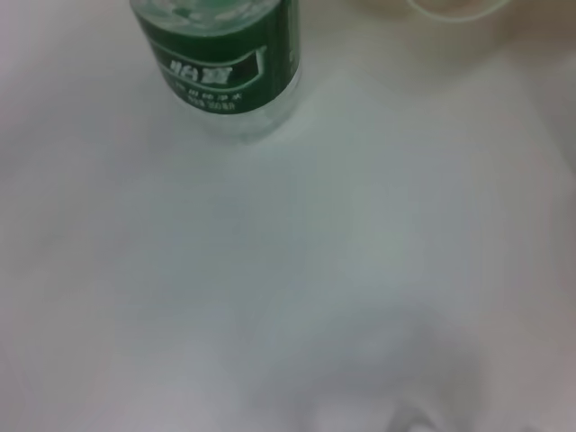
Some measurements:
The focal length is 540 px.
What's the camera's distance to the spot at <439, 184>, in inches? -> around 9.5 inches
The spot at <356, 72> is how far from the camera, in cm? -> around 25.9 centimeters
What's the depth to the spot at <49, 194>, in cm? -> around 24.6 centimeters
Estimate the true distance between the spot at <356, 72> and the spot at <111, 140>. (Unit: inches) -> around 4.7 inches
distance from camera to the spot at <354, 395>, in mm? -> around 219 millimeters
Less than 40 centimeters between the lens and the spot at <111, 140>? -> yes
